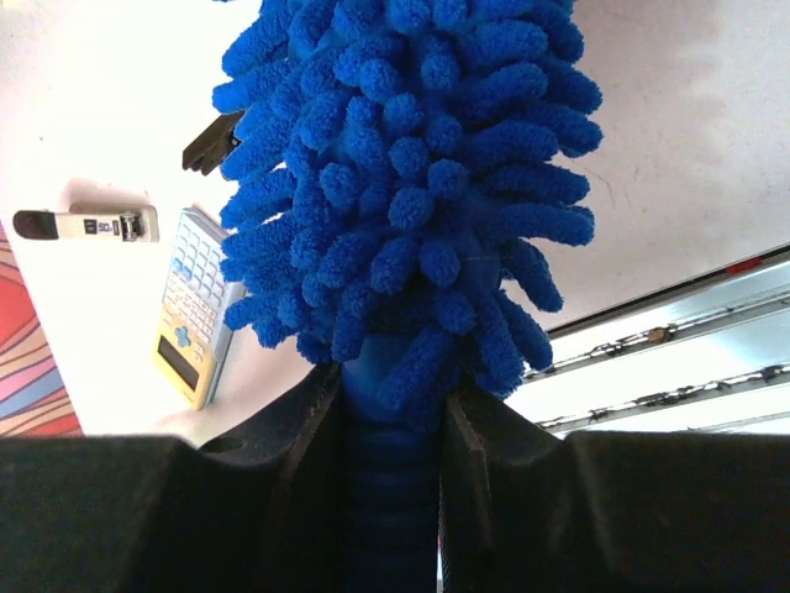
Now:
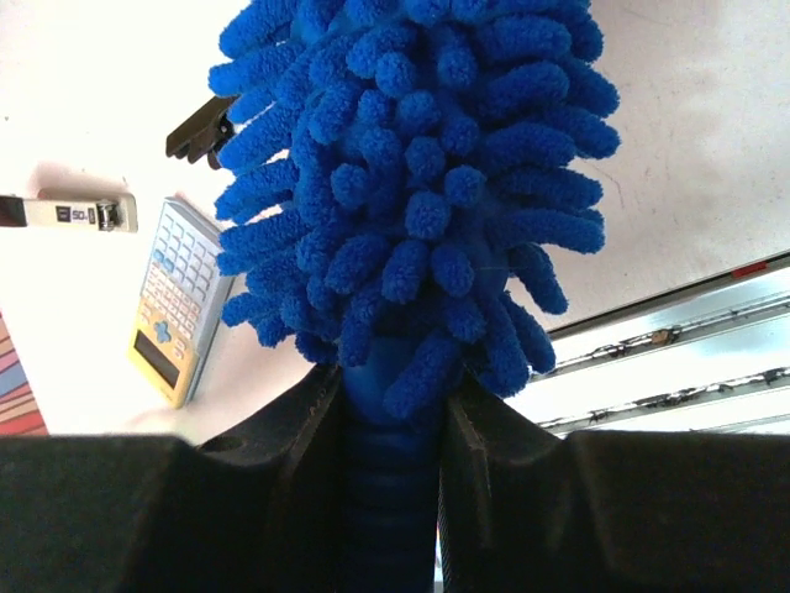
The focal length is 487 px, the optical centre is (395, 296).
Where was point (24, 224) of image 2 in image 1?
[55, 237]
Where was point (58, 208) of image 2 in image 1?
[86, 221]
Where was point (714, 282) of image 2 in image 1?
[709, 279]
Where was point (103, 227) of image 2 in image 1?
[126, 238]
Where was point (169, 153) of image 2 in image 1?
[186, 166]
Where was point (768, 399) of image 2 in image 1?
[766, 397]
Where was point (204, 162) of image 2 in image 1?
[217, 174]
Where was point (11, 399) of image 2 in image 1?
[50, 402]
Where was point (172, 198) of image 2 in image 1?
[189, 209]
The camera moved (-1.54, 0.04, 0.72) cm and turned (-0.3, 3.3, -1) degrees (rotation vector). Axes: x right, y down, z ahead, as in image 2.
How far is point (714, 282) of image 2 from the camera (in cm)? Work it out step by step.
Same point in image 1: (709, 279)
Lens distortion: small
With the camera's turn undone = (709, 279) rotated by (0.3, -3.3, 1) degrees = (671, 282)
Shift in x = 671 - 714 = -43 px
Pixels from centre = 671 - 395 = 276 px
Depth = (focal length * move right - pixels from centre * move ahead) / shift = (487 * (-1.54) - 276 * 0.72) / (-43) = (-749.98 - 198.72) / (-43) = -948.7 / (-43) = 22.1 cm
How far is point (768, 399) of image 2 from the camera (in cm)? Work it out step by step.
Same point in image 1: (766, 397)
Lens distortion: small
With the camera's turn undone = (766, 397) rotated by (0.3, -3.3, 1) degrees = (721, 396)
Shift in x = 721 - 768 = -47 px
Pixels from centre = 721 - 395 = 326 px
Depth = (focal length * move right - pixels from centre * move ahead) / shift = (487 * (-1.54) - 326 * 0.72) / (-47) = (-749.98 - 234.72) / (-47) = -984.7 / (-47) = 21.0 cm
